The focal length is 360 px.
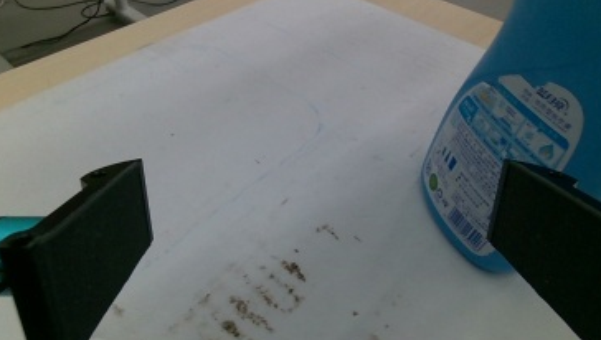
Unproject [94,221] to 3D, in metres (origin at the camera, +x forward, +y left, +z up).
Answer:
(0.070, 0.041, -0.010)

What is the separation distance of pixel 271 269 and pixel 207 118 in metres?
0.140

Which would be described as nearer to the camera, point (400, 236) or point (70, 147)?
point (400, 236)

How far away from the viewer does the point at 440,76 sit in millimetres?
334

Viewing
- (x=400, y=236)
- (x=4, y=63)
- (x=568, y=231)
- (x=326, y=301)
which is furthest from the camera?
(x=4, y=63)

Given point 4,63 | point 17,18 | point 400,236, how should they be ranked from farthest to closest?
point 17,18, point 4,63, point 400,236

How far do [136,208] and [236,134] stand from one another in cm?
18.8

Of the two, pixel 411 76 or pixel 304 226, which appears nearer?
pixel 304 226

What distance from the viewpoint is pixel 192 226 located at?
218 mm

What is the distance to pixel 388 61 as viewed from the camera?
347 mm

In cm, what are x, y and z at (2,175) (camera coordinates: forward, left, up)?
(23.6, 20.4, -0.4)

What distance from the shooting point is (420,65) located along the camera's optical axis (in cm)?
34.4

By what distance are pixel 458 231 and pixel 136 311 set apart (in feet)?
0.594

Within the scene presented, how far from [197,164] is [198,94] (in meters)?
0.080

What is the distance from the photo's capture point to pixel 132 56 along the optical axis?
13.23 inches

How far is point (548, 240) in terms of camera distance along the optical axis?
82 millimetres

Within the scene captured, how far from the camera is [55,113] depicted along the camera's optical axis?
0.279 m

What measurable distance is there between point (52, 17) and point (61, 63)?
1.659m

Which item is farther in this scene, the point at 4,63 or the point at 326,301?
the point at 4,63

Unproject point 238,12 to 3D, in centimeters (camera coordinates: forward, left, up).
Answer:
(40.3, 7.1, 18.0)

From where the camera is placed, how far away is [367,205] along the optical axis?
0.235m

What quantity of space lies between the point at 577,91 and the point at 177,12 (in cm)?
43.1

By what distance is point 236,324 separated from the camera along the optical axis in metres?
0.182
